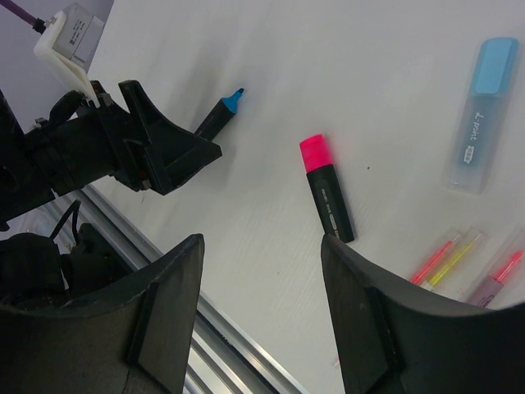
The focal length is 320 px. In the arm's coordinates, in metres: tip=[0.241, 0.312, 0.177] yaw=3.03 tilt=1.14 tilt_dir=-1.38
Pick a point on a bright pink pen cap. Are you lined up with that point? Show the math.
Bright pink pen cap: pixel (316, 153)
Where the gripper would land, going straight down: (365, 250)
Offset right in the picture ≈ -0.034 m
Offset up in the picture ≈ 0.090 m
Picture right, in the arm's axes = (cos(yaw), sin(yaw)) = (cos(3.03), sin(3.03)) = (-0.994, 0.111)
Picture up, in the arm's axes = (-sin(yaw), cos(yaw)) = (-0.111, -0.994)
Move = offset right × picture right + offset up × picture up = -0.034 × (-0.994, 0.111) + 0.090 × (-0.111, -0.994) = (0.024, -0.093) m
Goal = tip + move = (0.241, 0.312) + (0.024, -0.093) = (0.265, 0.219) m
Length of the move = √(0.024² + (-0.093)²) = 0.096 m
Lined up (within 0.02 m)? 0.096 ≥ 0.02, so no
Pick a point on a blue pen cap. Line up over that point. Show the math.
Blue pen cap: pixel (498, 52)
Where the gripper would land, going straight down: (365, 250)
Offset right in the picture ≈ 0.113 m
Offset up in the picture ≈ 0.141 m
Picture right, in the arm's axes = (cos(yaw), sin(yaw)) = (cos(3.03), sin(3.03)) = (-0.994, 0.111)
Picture up, in the arm's axes = (-sin(yaw), cos(yaw)) = (-0.111, -0.994)
Move = offset right × picture right + offset up × picture up = 0.113 × (-0.994, 0.111) + 0.141 × (-0.111, -0.994) = (-0.128, -0.128) m
Goal = tip + move = (0.241, 0.312) + (-0.128, -0.128) = (0.113, 0.184) m
Length of the move = √((-0.128)² + (-0.128)²) = 0.181 m
Already lined up (within 0.02 m)? 0.181 ≥ 0.02, so no
